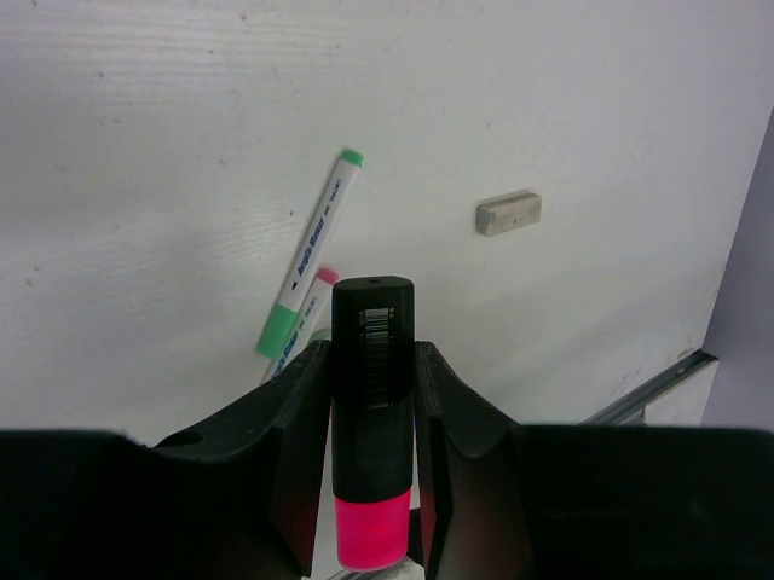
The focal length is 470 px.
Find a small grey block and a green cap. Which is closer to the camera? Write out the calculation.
Small grey block: pixel (509, 212), depth ≈ 32.9 cm
Green cap: pixel (278, 326), depth ≈ 26.4 cm
Compare the depths: 26.4 < 32.9
Closer: green cap
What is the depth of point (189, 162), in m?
0.213
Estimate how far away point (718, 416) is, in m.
0.724
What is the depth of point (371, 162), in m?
0.266
